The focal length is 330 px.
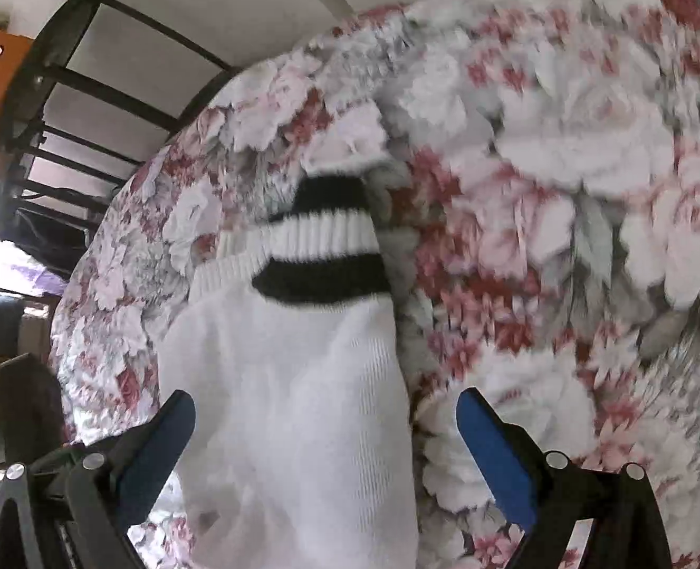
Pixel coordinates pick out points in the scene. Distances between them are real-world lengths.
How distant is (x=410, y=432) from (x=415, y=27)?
0.871ft

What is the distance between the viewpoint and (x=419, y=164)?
0.569 feet

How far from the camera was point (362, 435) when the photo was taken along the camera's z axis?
142 mm

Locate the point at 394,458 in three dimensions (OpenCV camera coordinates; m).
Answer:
(0.022, 0.083, 0.139)

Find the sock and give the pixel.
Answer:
(293, 417)

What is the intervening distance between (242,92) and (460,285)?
10.68 inches

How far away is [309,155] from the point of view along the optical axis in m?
0.21

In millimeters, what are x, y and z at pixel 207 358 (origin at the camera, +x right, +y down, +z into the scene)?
(-98, 51, 204)

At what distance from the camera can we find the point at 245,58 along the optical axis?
22.94 inches

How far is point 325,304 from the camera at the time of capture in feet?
0.56

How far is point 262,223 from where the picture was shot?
0.782 feet

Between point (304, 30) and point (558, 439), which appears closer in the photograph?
point (558, 439)

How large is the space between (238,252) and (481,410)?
0.633 feet

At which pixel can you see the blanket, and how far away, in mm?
[563,179], 129 mm

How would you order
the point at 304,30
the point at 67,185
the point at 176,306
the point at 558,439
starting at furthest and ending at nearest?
the point at 67,185
the point at 304,30
the point at 176,306
the point at 558,439

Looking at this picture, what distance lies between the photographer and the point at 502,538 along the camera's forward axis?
0.366ft

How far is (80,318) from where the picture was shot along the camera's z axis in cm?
39.7

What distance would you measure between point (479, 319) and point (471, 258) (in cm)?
3.1
